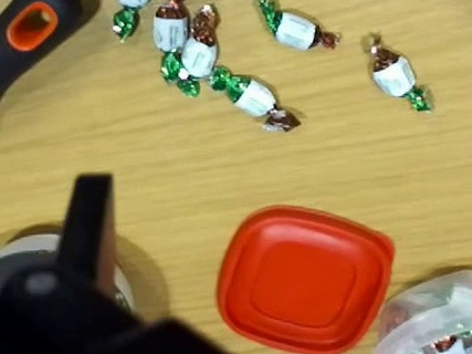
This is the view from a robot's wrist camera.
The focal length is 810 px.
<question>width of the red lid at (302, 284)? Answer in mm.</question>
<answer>115 mm</answer>
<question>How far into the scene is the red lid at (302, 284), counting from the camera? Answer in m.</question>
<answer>0.574 m</answer>
